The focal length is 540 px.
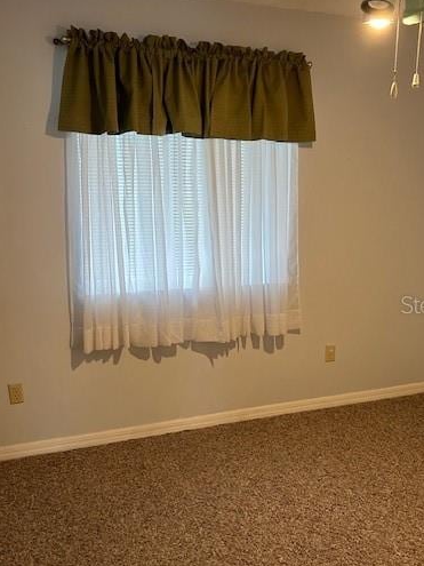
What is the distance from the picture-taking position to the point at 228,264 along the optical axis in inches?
115

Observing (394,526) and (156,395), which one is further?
(156,395)

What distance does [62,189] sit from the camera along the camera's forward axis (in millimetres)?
2675

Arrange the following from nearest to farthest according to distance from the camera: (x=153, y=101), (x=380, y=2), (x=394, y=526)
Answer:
(x=380, y=2)
(x=394, y=526)
(x=153, y=101)

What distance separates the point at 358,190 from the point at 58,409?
209 centimetres

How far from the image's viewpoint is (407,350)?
3542mm

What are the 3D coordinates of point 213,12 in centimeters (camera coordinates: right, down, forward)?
(1, -135, 276)

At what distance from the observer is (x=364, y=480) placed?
2.54 metres

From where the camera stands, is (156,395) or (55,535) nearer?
(55,535)

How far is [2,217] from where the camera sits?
262 cm

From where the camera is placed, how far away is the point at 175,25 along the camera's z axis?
8.91 ft

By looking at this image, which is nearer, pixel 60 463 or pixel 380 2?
pixel 380 2

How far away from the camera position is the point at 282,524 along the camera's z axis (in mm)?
2214

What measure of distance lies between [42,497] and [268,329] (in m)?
1.44

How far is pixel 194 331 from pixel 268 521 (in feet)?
3.52

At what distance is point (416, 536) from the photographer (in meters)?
2.12

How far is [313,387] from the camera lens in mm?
3348

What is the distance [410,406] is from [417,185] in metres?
1.39

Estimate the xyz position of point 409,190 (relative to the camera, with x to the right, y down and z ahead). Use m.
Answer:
(1.22, -0.57, 3.32)

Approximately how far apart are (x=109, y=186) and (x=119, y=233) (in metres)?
0.23

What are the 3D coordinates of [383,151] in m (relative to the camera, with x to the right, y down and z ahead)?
(1.01, -0.78, 3.21)

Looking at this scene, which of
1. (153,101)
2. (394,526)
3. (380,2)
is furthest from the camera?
(153,101)

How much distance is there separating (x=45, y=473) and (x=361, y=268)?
2113 millimetres
